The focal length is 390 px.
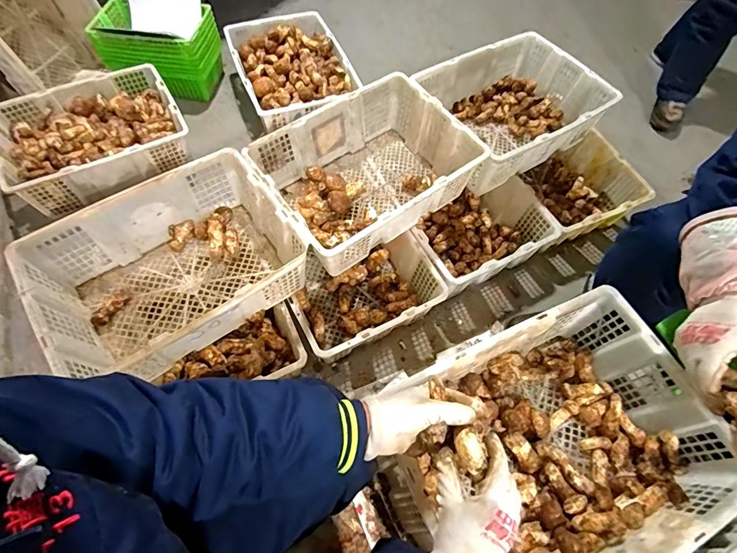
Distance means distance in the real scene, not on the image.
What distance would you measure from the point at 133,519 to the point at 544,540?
626 millimetres

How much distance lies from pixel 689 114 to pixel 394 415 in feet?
7.11

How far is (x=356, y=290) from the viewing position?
1087 mm

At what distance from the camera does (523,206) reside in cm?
116.5

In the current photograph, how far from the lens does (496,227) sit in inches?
47.76

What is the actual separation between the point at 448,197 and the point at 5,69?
1434 millimetres

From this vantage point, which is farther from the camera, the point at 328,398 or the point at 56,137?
the point at 56,137

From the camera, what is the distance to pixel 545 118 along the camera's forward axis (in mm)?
1194

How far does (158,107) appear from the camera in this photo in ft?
4.00

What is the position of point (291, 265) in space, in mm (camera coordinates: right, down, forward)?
(-149, -21, 754)

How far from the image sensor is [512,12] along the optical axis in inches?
72.55

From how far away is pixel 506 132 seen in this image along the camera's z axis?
1172mm

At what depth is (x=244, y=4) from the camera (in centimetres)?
185.7

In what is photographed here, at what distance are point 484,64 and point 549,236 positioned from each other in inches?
22.78

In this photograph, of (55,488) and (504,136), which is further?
(504,136)

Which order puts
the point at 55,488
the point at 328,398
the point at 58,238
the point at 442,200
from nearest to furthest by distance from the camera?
the point at 55,488, the point at 328,398, the point at 58,238, the point at 442,200

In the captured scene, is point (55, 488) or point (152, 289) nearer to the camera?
point (55, 488)

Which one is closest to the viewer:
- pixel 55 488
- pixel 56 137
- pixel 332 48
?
pixel 55 488

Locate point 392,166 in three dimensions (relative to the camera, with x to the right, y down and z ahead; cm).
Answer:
(6.8, -31.0, 110.4)

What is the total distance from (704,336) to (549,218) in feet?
2.02

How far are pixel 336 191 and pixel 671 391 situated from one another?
2.563ft

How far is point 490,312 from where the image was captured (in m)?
1.11

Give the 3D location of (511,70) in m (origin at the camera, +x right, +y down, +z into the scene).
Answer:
(0.460, -0.663, 1.259)
